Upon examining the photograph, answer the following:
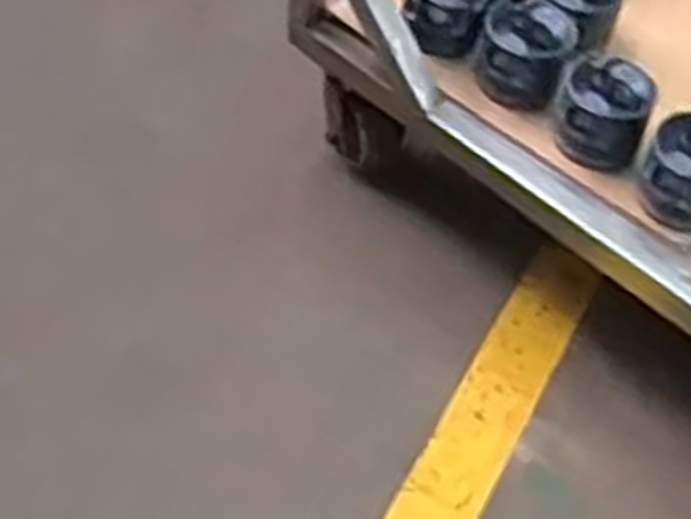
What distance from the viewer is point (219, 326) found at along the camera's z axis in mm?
1355

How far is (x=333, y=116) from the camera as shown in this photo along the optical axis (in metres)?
1.437

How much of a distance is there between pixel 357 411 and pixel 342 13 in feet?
1.365

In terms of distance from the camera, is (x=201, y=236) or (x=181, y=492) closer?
(x=181, y=492)

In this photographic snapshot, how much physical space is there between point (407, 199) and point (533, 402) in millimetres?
277

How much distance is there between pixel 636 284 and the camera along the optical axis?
122.3 centimetres

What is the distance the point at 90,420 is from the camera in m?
1.269

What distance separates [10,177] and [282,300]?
0.322 metres

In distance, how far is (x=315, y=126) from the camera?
1.467m

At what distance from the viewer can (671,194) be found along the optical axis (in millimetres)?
1203

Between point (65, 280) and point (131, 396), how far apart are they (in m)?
0.150

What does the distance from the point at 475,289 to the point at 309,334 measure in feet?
0.602

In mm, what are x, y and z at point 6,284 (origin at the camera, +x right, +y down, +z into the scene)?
(-343, 25, 1341)

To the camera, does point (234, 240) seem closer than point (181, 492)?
No

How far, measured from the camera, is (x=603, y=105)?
1.227 meters

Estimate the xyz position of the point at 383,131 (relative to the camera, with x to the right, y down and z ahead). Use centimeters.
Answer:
(4.2, -14.2, 143.1)

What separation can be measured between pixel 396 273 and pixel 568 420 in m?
0.245

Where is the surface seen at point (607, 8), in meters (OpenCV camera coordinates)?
(0.273, -0.262, 1.331)

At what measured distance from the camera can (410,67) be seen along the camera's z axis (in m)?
1.277

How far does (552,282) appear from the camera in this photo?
1.376 m

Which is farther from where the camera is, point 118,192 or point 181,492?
point 118,192
